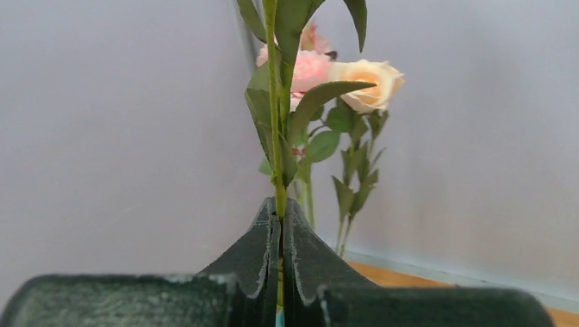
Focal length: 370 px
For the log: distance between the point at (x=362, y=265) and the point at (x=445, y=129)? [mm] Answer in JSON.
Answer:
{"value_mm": 320}
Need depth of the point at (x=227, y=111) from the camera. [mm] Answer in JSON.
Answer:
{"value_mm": 519}
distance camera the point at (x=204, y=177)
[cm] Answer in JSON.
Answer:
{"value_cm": 49.1}
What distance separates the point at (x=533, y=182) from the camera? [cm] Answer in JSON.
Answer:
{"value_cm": 50.1}
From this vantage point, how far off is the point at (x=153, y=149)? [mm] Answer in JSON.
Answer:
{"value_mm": 408}
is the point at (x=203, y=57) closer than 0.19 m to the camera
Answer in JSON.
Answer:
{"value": false}
